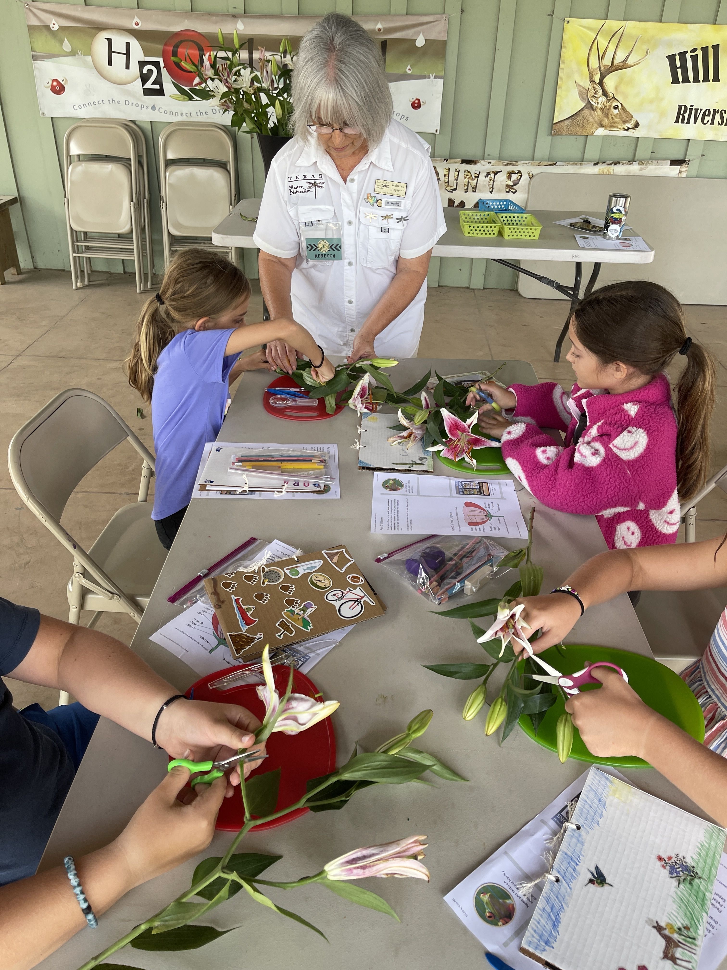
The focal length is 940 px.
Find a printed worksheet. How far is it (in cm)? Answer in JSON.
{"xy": [445, 506], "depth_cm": 170.0}
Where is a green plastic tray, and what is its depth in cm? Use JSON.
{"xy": [642, 682], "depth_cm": 132.1}
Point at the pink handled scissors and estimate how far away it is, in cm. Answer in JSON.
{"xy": [574, 678], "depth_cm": 126.9}
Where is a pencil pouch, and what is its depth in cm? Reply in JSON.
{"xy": [446, 564], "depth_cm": 152.3}
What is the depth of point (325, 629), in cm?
137.4
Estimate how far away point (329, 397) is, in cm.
203.7
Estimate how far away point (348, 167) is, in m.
2.342
